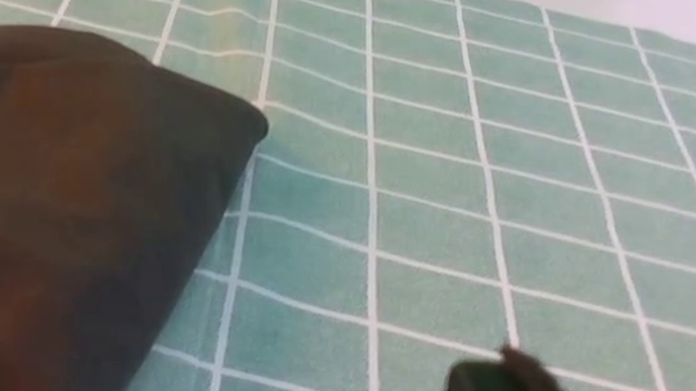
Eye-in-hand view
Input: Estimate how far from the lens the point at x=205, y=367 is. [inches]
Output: 14.0
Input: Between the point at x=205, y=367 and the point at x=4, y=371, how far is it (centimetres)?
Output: 7.8
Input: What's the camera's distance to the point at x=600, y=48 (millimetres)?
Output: 622
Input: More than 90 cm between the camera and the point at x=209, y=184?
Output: no
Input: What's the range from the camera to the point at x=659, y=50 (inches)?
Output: 25.1
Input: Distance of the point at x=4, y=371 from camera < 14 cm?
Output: no
